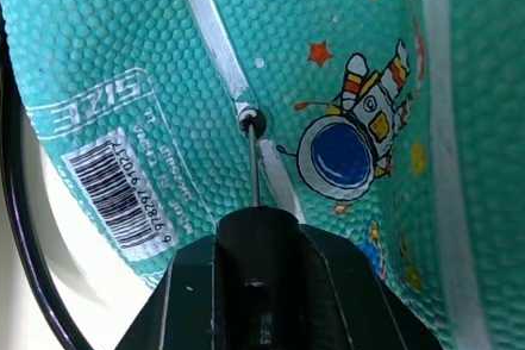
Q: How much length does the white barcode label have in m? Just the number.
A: 0.031
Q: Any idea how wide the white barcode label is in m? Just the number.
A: 0.015
